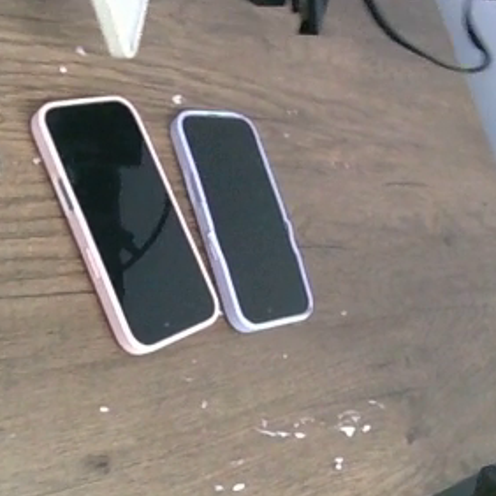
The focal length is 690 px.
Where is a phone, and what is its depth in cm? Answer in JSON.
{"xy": [146, 268], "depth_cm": 39.5}
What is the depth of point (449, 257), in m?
0.628
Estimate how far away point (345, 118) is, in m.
0.597
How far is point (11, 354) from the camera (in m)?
0.341
